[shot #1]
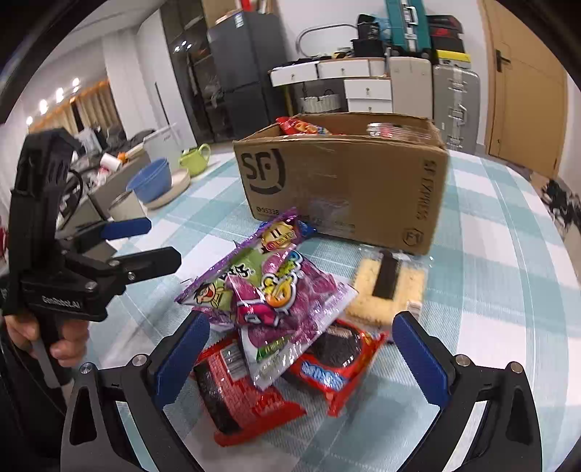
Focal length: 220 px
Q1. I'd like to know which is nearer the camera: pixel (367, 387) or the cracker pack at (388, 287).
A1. pixel (367, 387)

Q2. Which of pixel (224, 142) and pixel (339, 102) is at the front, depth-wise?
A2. pixel (339, 102)

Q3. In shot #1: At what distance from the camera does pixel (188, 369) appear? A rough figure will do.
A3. 3 inches

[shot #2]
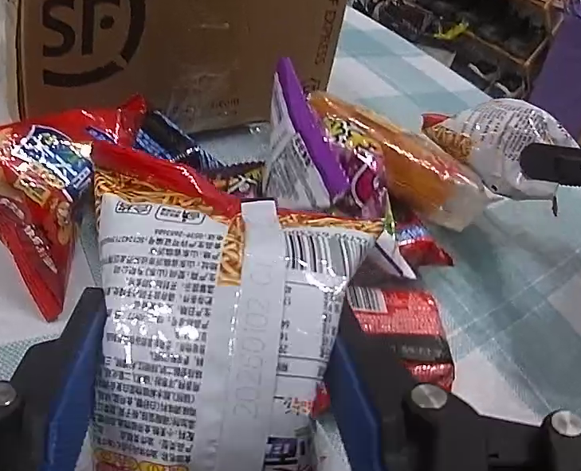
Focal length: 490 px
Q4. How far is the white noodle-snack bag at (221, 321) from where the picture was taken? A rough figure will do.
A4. 4 inches

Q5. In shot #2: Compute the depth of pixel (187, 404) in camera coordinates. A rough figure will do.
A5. 4 inches

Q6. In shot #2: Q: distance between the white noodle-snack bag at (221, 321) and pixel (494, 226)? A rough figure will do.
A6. 12 inches

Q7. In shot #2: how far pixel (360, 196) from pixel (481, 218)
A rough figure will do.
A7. 7 inches

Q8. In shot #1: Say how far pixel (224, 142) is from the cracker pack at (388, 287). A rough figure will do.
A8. 133 inches

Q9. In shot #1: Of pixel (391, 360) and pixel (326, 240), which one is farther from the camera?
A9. pixel (326, 240)

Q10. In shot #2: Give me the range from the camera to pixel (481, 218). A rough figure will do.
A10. 14 inches

